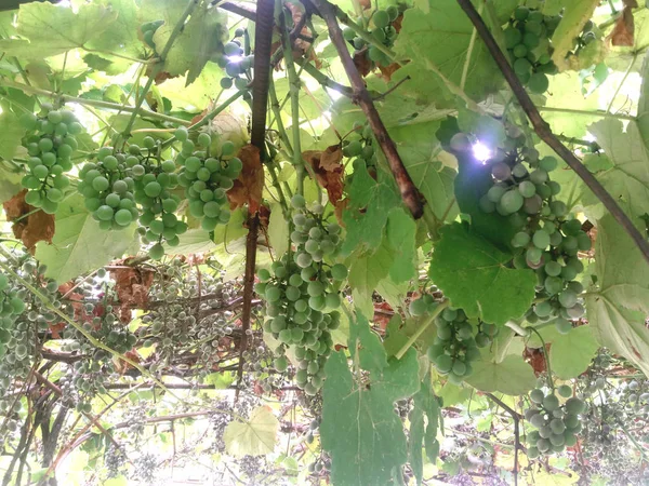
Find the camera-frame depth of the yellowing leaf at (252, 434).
1385 mm.
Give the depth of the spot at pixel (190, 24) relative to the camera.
784 mm.
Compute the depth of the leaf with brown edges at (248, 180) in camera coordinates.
810 mm.
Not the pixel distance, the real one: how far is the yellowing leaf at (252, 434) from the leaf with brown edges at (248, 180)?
711 mm.
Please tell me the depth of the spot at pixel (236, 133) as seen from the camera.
824 mm.
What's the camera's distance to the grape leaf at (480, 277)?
642 mm.
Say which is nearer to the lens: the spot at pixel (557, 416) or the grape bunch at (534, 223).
The grape bunch at (534, 223).
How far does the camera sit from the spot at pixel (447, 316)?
711 mm.
